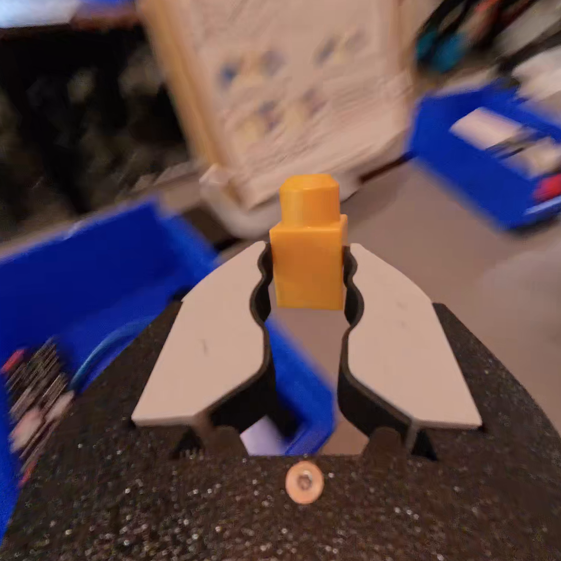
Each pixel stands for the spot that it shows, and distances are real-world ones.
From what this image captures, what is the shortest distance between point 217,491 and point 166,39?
0.333m

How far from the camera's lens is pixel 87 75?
1.642 metres

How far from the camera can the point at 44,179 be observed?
1.691 metres

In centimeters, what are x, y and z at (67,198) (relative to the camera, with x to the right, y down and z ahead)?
(-42.8, -16.9, 66.2)

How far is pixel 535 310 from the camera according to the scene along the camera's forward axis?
37.5 cm

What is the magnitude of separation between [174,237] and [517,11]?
4.801 metres

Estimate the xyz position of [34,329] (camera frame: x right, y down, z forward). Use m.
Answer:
(-0.253, 0.050, 0.346)

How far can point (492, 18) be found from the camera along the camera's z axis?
301.8cm

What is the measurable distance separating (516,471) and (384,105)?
47.2 cm

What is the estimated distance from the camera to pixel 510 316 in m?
0.370

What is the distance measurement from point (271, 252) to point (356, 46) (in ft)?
1.236

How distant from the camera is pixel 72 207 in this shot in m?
0.675

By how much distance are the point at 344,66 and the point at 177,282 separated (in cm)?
33.9

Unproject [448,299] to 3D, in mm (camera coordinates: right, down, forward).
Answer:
(225, 24, 388)

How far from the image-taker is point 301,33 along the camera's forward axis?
1.062ft

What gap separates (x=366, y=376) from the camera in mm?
70

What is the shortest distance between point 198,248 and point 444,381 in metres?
0.268

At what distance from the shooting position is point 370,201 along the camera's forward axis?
1.680 feet
